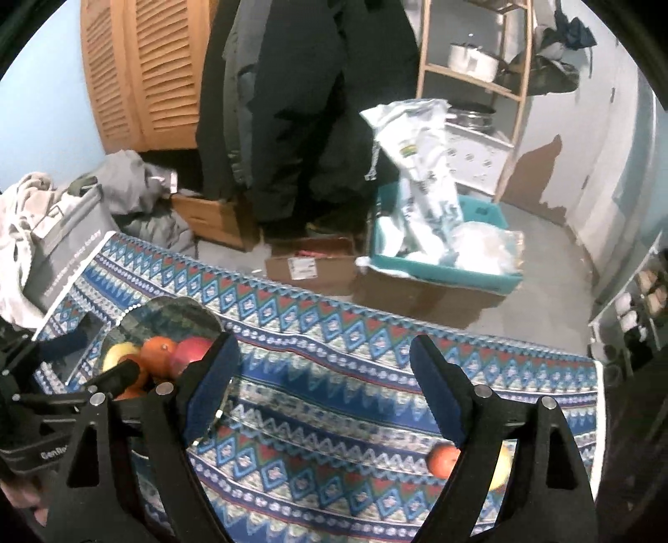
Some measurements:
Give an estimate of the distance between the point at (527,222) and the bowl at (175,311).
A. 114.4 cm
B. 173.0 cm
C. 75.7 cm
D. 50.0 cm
B
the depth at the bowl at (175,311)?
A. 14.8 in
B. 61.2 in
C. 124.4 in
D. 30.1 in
A
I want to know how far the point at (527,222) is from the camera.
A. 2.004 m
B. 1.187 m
B
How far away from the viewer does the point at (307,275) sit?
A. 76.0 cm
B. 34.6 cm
A
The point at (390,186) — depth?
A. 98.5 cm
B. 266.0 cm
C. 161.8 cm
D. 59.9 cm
D
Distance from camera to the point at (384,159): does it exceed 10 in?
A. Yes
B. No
A
